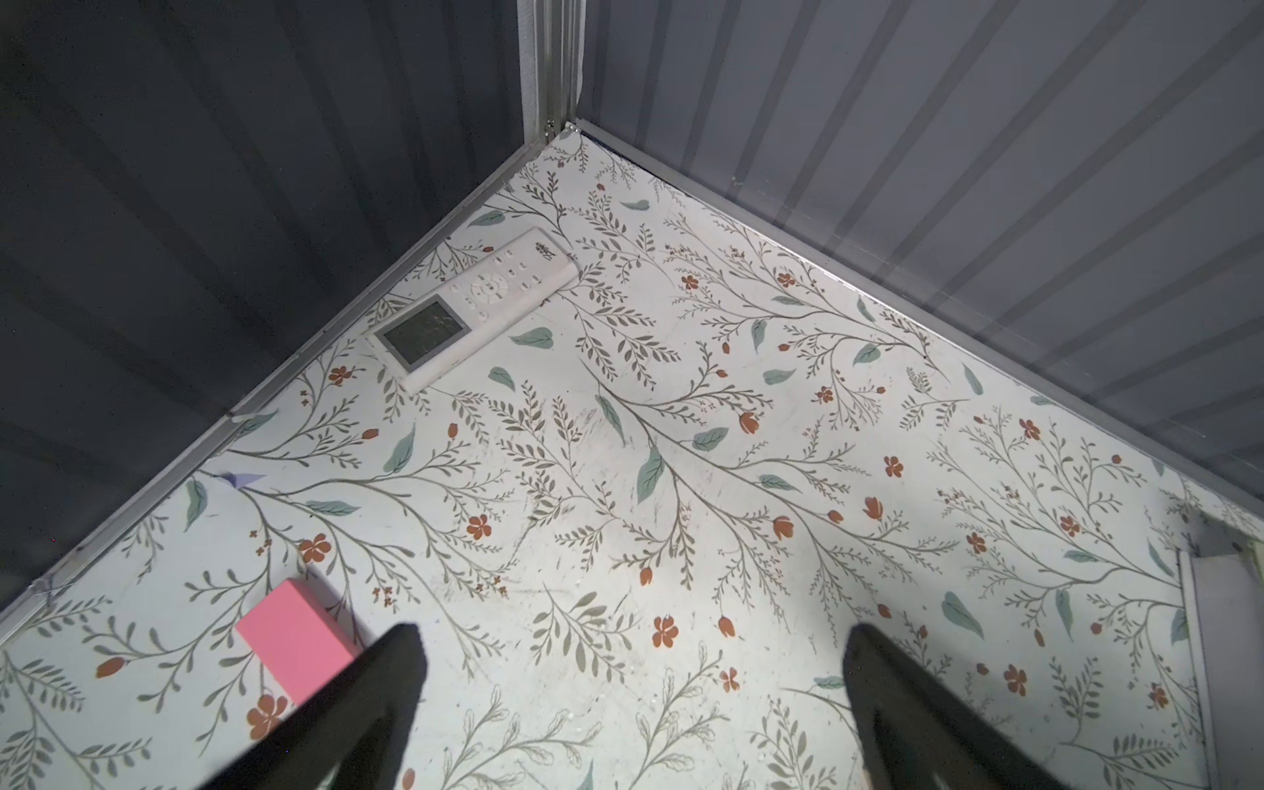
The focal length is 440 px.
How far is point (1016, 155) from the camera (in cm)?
32.9
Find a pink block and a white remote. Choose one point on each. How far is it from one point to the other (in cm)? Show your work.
Pink block: at (287, 629), depth ~ 22.4 cm
White remote: at (480, 303), depth ~ 32.1 cm
Offset across the image ~ 18.5 cm
Depth offset = 32.1 - 22.4 = 9.7 cm
Straight-line distance = sqrt(offset across the image**2 + depth offset**2) = sqrt(18.5**2 + 9.7**2) = 20.9 cm
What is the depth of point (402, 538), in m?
0.264
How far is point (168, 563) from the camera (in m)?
0.240
